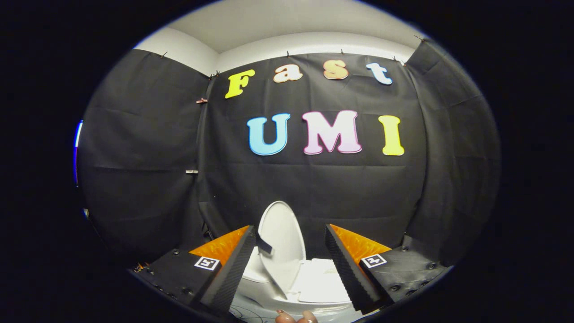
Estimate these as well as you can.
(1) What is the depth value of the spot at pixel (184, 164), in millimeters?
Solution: 946 mm, roughly.
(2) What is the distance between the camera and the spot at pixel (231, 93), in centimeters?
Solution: It's roughly 104 cm from the lens.
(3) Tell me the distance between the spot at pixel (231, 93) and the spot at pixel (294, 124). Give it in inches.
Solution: 27 in or so.
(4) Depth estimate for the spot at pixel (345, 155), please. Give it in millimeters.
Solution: Close to 791 mm.
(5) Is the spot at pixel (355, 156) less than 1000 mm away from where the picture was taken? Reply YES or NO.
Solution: YES
